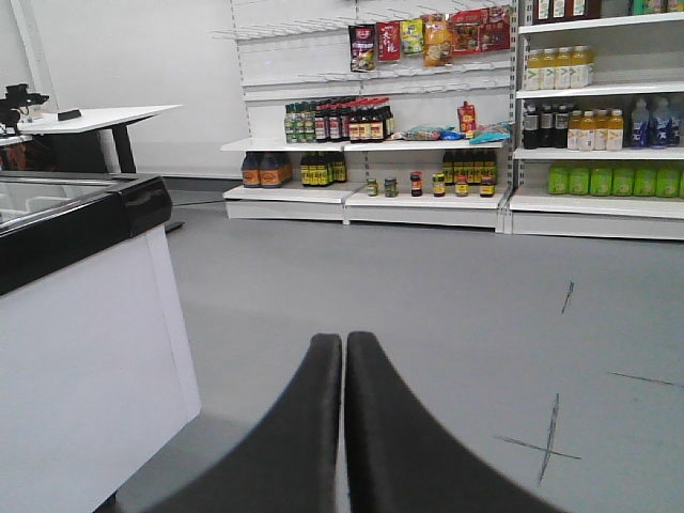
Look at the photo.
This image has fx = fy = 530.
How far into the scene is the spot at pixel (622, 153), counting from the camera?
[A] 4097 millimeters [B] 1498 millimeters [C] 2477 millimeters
C

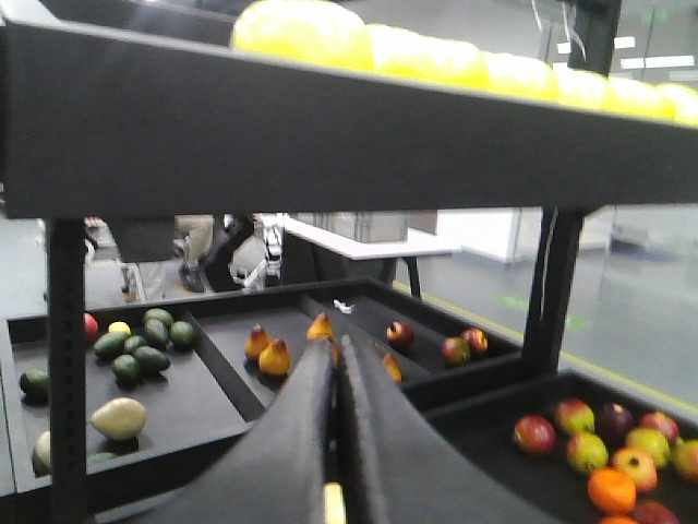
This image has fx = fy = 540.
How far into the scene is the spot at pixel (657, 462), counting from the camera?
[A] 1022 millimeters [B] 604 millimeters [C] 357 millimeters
A

